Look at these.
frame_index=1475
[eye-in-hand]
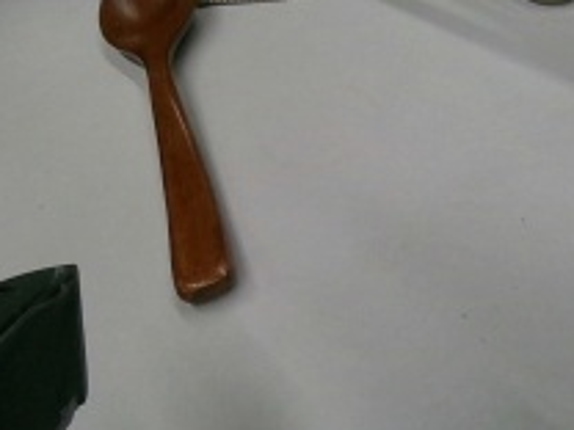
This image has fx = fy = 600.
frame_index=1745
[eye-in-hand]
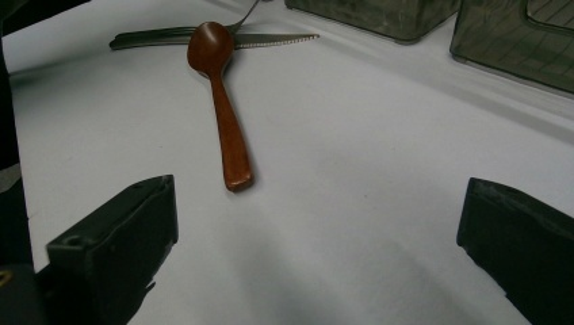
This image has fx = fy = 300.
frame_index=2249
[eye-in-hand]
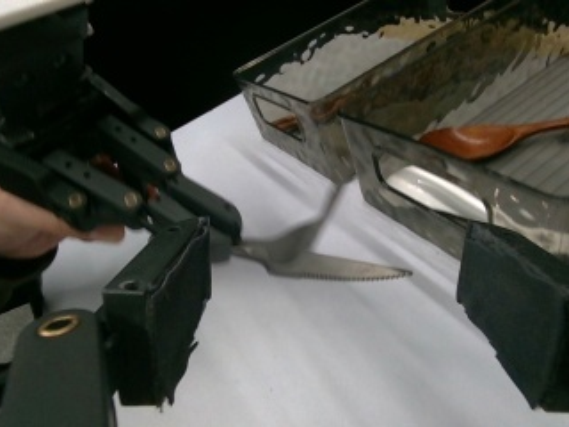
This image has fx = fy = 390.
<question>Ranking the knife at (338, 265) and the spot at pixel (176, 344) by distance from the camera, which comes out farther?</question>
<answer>the knife at (338, 265)</answer>
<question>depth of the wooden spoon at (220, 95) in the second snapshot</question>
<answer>roughly 0.201 metres</answer>
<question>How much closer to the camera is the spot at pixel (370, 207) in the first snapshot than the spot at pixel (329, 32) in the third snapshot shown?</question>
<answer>0.252 metres</answer>
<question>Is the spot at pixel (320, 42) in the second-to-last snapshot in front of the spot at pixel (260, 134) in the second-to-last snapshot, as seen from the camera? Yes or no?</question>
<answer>no</answer>
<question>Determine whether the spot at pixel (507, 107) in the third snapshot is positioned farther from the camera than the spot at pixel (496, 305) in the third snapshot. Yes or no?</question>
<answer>yes</answer>
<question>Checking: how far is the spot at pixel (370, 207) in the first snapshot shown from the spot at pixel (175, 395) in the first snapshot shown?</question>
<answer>roughly 0.070 metres</answer>
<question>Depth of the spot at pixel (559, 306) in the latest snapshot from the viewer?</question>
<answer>roughly 0.064 metres</answer>
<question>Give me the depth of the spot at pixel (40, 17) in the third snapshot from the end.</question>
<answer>roughly 0.287 metres</answer>
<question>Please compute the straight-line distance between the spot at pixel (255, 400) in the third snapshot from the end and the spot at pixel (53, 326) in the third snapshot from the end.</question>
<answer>roughly 0.068 metres</answer>
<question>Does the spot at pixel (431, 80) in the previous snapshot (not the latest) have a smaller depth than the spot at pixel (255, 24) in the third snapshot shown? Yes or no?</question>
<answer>yes</answer>
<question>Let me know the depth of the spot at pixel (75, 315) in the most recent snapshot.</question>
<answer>roughly 0.065 metres</answer>
